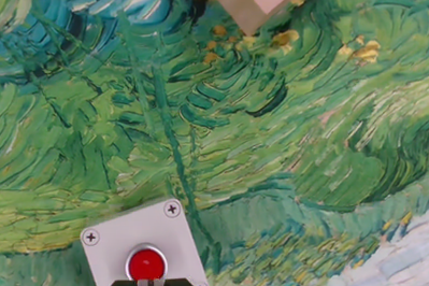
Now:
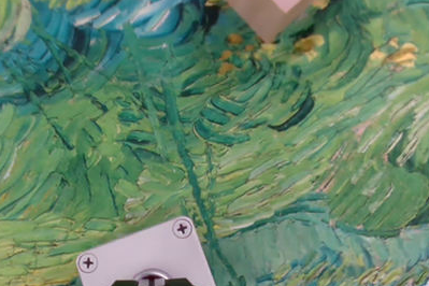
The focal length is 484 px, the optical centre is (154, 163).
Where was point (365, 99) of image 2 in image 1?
[331, 90]
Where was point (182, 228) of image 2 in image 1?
[172, 209]
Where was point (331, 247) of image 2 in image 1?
[296, 220]
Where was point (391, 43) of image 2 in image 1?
[358, 40]
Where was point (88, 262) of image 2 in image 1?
[91, 237]
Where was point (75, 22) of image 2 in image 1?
[73, 7]
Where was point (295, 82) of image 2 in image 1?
[271, 73]
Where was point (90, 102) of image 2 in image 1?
[86, 84]
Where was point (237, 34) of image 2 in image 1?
[221, 26]
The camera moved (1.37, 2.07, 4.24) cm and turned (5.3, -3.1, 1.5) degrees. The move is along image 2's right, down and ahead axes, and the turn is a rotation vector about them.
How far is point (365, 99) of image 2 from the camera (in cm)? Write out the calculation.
Match in image 1: (331, 90)
Lens distortion: small
Corrected for the turn = (331, 90) rotated by (-5.3, 3.1, -1.5) degrees = (358, 129)
Disparity in y = 129 - 99 = 30 px
Pixels from centre = 129 - 163 = -34 px
Depth = (focal length × move down - pixels from centre × move ahead) / disparity = (484 × 2.07 - (-34) × 4.24) / 30 = (1001.88 - (-144.16)) / 30 = 1146.04 / 30 = 38.2 cm
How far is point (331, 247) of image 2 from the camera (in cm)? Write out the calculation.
Match in image 1: (296, 220)
Lens distortion: small
Corrected for the turn = (296, 220) rotated by (-5.3, 3.1, -1.5) degrees = (329, 263)
Disparity in y = 263 - 247 = 16 px
Pixels from centre = 263 - 163 = 100 px
Depth = (focal length × move down - pixels from centre × move ahead) / disparity = (484 × 2.07 - 100 × 4.24) / 16 = (1001.88 - 424) / 16 = 577.88 / 16 = 36.1 cm
